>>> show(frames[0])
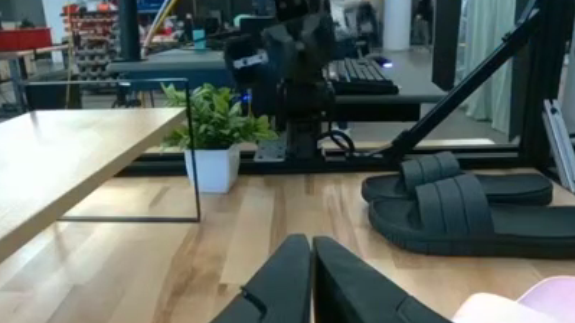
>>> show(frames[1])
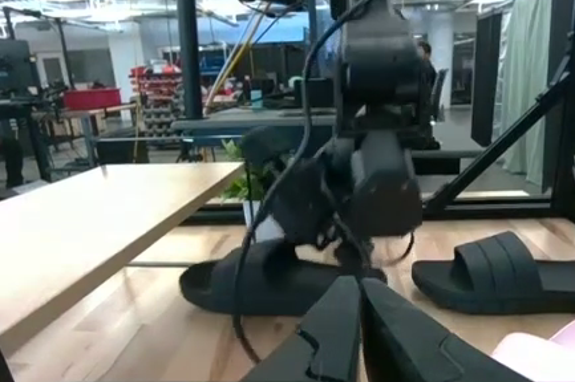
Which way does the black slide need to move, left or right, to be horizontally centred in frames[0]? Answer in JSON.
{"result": "left"}

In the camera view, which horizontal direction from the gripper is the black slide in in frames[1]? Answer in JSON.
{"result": "right"}

